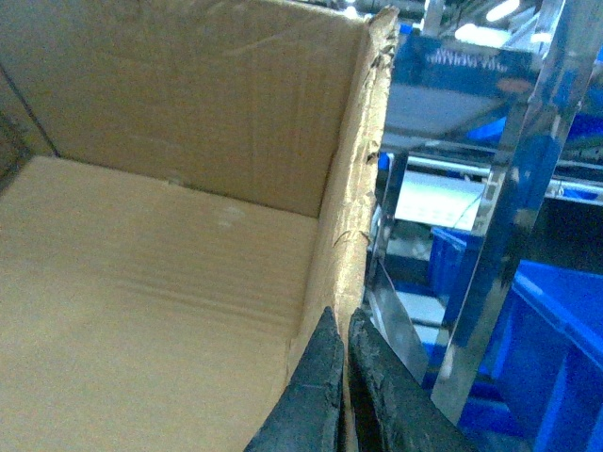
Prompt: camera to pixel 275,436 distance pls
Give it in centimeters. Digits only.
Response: 6.1

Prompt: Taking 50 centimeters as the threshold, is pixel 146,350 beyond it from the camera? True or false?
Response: false

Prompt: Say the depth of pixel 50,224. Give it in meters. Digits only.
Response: 0.316

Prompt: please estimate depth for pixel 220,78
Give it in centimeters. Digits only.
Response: 24.9

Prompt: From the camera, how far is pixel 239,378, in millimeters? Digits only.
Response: 258

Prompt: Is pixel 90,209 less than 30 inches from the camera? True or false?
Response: true

